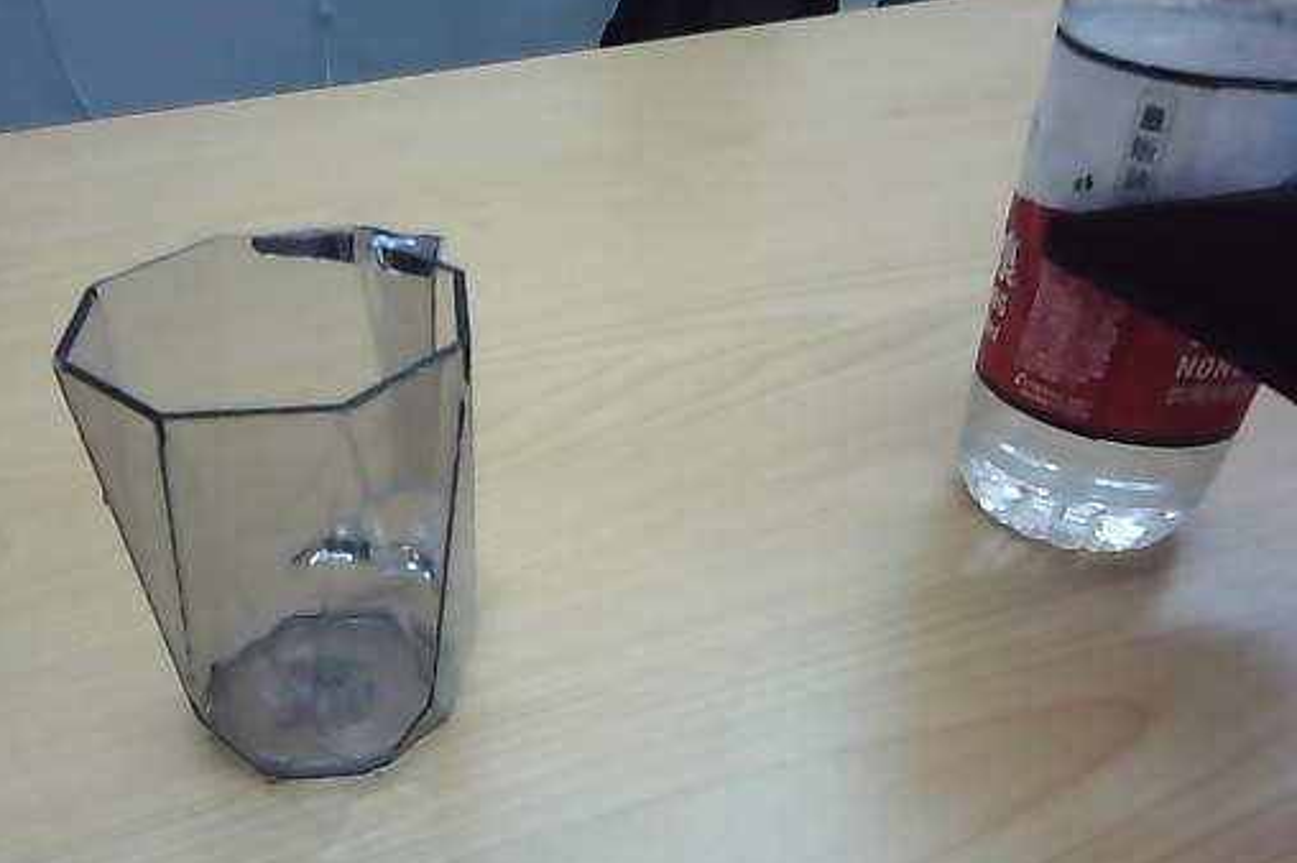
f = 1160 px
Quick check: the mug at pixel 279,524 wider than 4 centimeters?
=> yes
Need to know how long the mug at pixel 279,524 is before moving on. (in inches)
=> I'd say 4.7 inches.
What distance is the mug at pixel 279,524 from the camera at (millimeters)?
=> Depth: 214 millimeters.
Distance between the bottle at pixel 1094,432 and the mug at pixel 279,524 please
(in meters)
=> approx 0.213 meters
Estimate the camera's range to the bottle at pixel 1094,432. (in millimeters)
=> 299 millimeters from the camera.
